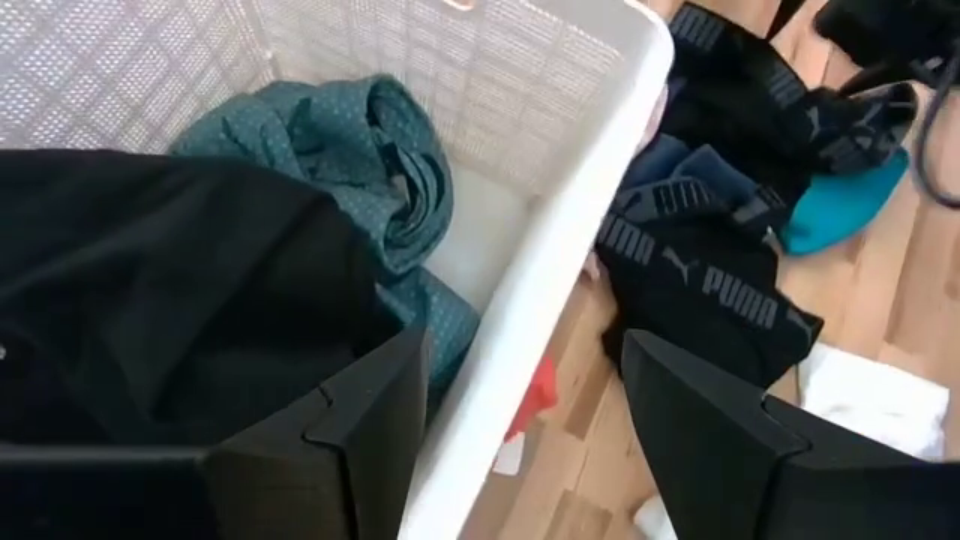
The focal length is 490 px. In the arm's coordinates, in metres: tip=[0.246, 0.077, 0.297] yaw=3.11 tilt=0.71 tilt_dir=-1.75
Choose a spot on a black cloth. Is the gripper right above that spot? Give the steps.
Black cloth: pixel (165, 285)
Spot straight below the gripper: (476, 405)
Error right in the image: about -0.133 m
Error up in the image: about 0.046 m
Image right, in the arm's axes = (cos(yaw), sin(yaw)) = (cos(3.11), sin(3.11)) = (-1.000, 0.032)
Image up, in the arm's axes = (-sin(yaw), cos(yaw)) = (-0.032, -1.000)
Move = error right * image right + error up * image up = -0.133 * (-1.000, 0.032) + 0.046 * (-0.032, -1.000) = (0.132, -0.050) m
Target = tip + move = (0.246, 0.077) + (0.132, -0.050) = (0.378, 0.027) m
Length of the move = sqrt(0.132^2 + (-0.050)^2) = 0.141 m
Lined up (within 0.02 m)? 0.141 >= 0.02, so no
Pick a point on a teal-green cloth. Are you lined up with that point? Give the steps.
Teal-green cloth: pixel (375, 150)
Spot straight below the gripper: (476, 405)
Error right in the image: about -0.065 m
Error up in the image: about 0.190 m
Image right, in the arm's axes = (cos(yaw), sin(yaw)) = (cos(3.11), sin(3.11)) = (-1.000, 0.032)
Image up, in the arm's axes = (-sin(yaw), cos(yaw)) = (-0.032, -1.000)
Move = error right * image right + error up * image up = -0.065 * (-1.000, 0.032) + 0.190 * (-0.032, -1.000) = (0.059, -0.192) m
Target = tip + move = (0.246, 0.077) + (0.059, -0.192) = (0.305, -0.115) m
Length of the move = sqrt(0.059^2 + (-0.192)^2) = 0.201 m
Lined up (within 0.02 m)? 0.201 >= 0.02, so no
